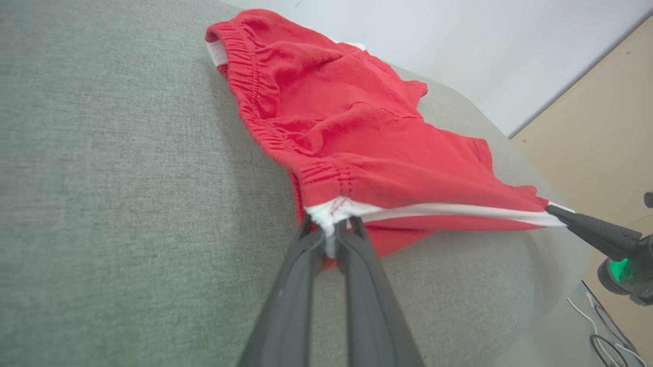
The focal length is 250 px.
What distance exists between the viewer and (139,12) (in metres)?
0.21

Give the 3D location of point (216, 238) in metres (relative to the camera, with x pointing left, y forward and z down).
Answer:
(0.058, 0.129, 0.022)

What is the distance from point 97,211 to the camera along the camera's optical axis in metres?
0.11

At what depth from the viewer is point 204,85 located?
0.18 metres

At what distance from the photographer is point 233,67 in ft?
0.56

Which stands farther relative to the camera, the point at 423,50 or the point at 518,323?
the point at 423,50

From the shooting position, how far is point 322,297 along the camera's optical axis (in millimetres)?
140

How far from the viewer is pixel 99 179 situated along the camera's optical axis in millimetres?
117

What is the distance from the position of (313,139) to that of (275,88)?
0.184ft

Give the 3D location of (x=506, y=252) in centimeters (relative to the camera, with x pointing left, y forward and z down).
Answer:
(-19.1, 25.7, 6.0)

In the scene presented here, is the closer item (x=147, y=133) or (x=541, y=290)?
(x=147, y=133)

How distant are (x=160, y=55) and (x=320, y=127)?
13.4 centimetres

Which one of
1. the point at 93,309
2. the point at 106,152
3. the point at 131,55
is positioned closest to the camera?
the point at 93,309

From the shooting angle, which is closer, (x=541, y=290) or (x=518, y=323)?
(x=518, y=323)

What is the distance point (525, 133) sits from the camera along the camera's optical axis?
42.92 inches

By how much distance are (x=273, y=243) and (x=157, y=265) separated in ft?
0.18

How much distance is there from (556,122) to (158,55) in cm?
136.0

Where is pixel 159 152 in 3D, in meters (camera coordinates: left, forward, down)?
(0.095, 0.138, -0.025)

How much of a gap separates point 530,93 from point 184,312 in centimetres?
138.8

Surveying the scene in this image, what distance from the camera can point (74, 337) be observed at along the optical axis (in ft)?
0.29

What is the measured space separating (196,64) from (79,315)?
0.594ft

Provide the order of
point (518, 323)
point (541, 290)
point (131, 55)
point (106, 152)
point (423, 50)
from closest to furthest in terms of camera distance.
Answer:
point (106, 152) < point (131, 55) < point (518, 323) < point (541, 290) < point (423, 50)

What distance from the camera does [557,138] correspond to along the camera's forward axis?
3.204 ft
